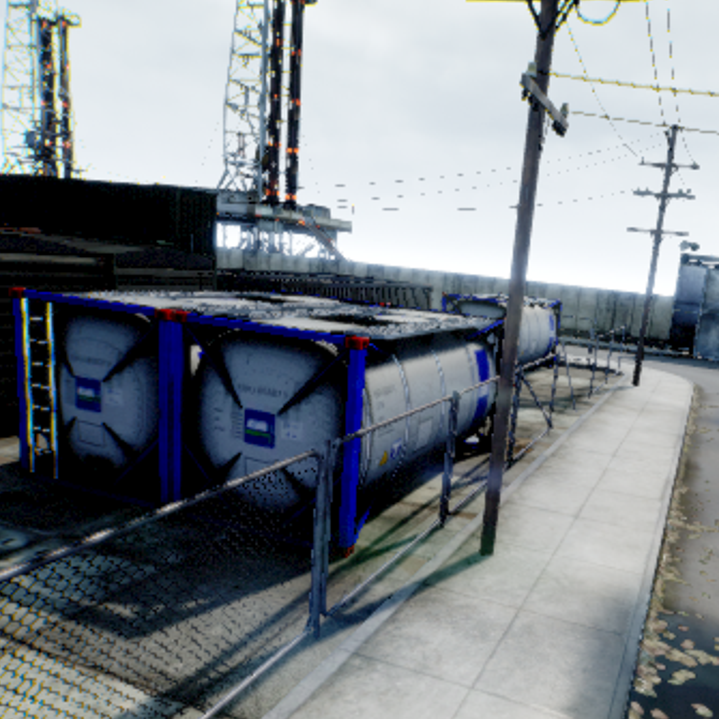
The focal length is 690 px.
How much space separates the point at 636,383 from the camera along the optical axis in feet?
87.2

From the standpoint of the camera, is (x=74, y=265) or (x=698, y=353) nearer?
(x=74, y=265)

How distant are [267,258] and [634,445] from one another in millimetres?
43127

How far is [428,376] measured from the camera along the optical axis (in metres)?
11.6

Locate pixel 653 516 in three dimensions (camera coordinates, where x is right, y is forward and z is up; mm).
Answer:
(5332, 11534, -2860)

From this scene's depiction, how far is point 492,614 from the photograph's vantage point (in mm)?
7900

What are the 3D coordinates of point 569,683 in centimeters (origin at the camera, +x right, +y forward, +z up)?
(216, 652, -335)

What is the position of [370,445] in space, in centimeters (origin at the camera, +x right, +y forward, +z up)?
(20, 969, -126)

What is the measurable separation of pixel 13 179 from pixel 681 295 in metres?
36.6

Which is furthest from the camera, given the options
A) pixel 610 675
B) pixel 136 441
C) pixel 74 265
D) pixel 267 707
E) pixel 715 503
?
pixel 74 265

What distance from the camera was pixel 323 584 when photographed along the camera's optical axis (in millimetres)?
7341

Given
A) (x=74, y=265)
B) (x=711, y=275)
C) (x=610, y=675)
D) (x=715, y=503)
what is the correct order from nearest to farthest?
(x=610, y=675) → (x=715, y=503) → (x=74, y=265) → (x=711, y=275)

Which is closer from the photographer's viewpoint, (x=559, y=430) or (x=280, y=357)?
(x=280, y=357)

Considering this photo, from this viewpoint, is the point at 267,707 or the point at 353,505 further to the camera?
the point at 353,505

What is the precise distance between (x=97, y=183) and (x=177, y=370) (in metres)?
25.4

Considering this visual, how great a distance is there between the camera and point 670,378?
2935 cm

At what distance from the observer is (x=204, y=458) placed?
10.6 m

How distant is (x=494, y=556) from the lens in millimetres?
9567

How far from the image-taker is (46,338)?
11.9 m

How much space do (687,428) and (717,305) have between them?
980 inches

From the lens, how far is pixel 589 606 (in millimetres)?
8148

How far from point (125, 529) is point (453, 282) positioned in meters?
45.6

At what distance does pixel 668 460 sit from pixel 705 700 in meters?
9.71
